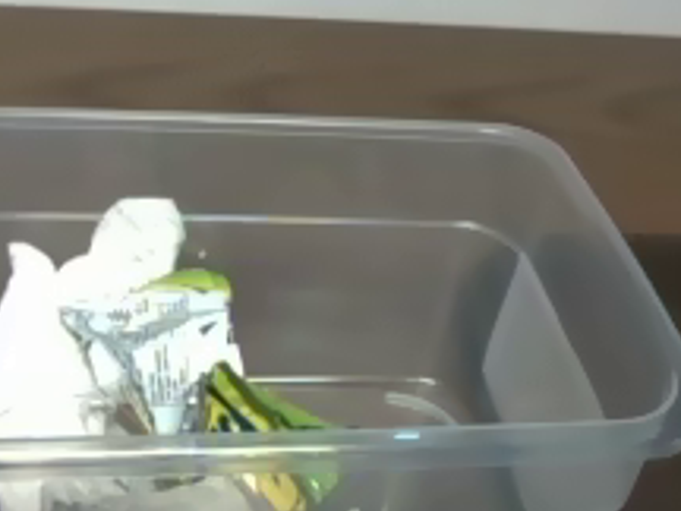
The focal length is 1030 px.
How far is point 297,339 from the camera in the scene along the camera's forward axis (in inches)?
13.55

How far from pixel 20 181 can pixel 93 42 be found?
0.288 metres

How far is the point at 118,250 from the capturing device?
0.306 metres

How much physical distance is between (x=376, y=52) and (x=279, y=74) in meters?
0.067

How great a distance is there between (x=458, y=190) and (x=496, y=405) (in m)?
0.072

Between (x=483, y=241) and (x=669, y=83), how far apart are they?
1.062 ft

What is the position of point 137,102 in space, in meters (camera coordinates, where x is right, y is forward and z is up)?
(-0.102, 0.513, 0.076)

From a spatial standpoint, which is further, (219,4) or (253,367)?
(219,4)

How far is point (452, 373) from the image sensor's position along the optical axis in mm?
354

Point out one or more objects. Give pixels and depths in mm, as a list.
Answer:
- tub (572, 348): 280 mm

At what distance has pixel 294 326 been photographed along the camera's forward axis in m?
0.340

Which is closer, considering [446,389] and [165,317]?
[165,317]

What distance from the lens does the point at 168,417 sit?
0.264 meters

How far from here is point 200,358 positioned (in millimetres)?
296

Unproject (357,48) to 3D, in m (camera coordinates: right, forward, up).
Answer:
(0.009, 0.590, 0.117)

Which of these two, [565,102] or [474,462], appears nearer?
[474,462]

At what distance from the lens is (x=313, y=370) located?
0.353 metres

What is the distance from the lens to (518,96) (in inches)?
22.05
